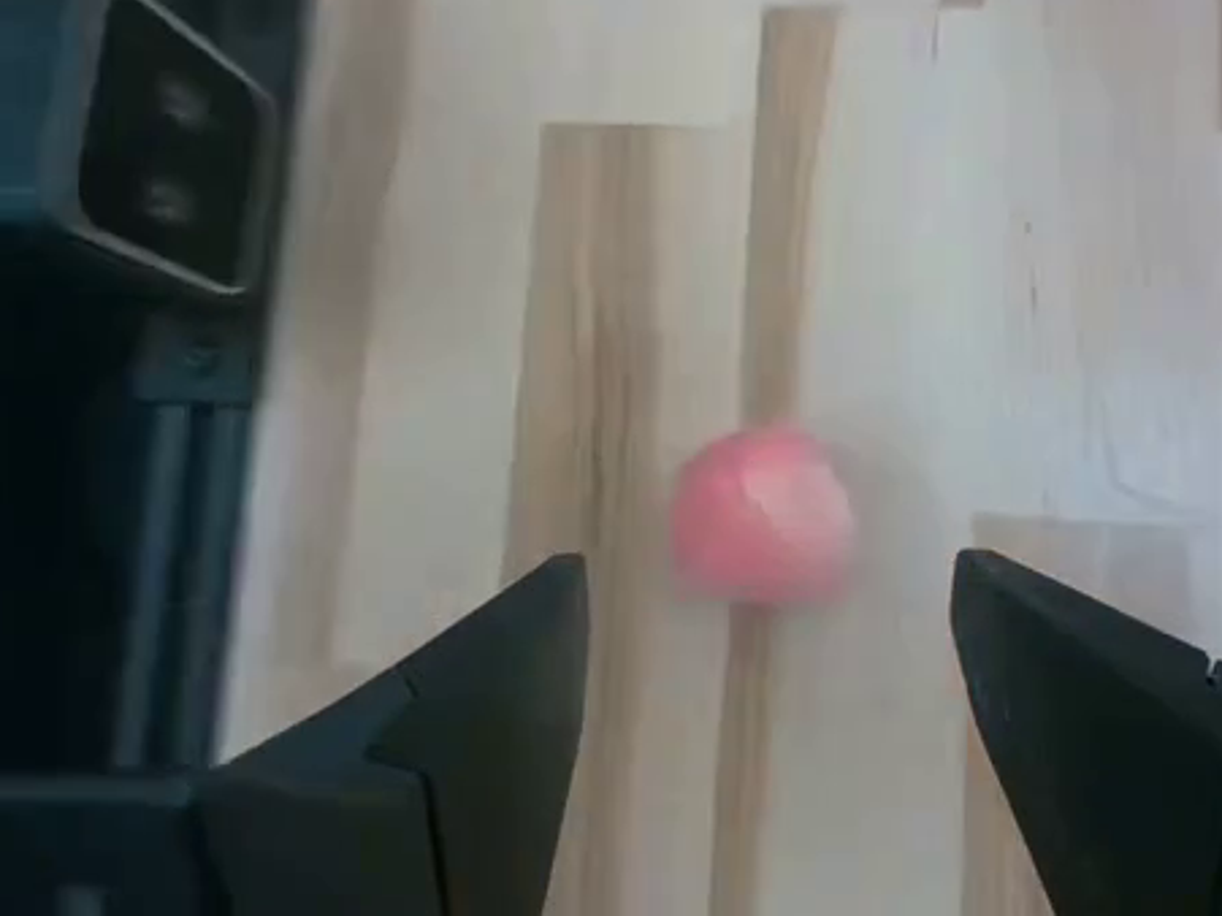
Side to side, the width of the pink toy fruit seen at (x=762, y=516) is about 0.03 m.
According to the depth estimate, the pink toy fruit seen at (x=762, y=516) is 0.14 m from the camera.
